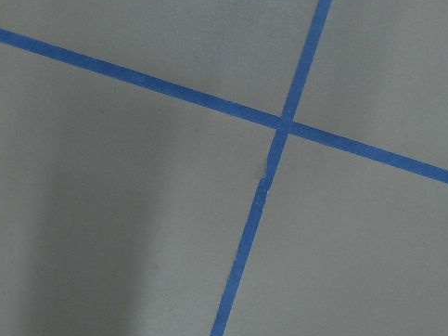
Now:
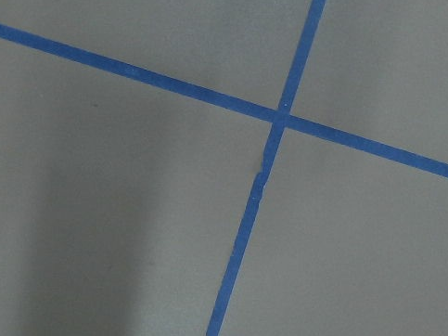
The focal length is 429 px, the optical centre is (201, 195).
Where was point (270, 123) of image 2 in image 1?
[274, 130]
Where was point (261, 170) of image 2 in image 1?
[264, 176]
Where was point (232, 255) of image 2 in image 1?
[236, 260]
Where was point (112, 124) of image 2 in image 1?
[118, 130]
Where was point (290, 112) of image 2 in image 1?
[294, 119]
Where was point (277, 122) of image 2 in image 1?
[281, 128]
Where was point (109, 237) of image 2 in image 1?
[115, 241]
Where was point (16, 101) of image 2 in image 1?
[24, 107]
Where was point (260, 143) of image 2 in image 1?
[264, 149]
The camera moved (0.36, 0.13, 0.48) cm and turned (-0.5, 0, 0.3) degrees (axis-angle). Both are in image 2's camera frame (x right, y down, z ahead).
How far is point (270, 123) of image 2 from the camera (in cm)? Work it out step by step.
Same point in image 1: (274, 130)
Lens distortion: small
Corrected for the turn = (274, 130) rotated by (0.5, 0, -0.3) degrees = (274, 126)
Shift in x = 274 − 270 = 4 px, too small to triangulate
Depth ≈ 33.7 cm
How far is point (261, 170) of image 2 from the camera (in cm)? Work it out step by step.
Same point in image 1: (264, 176)
Lens distortion: small
Corrected for the turn = (264, 176) rotated by (0.5, 0, -0.3) degrees = (264, 172)
Shift in x = 264 − 261 = 3 px, too small to triangulate
Depth ≈ 34.0 cm
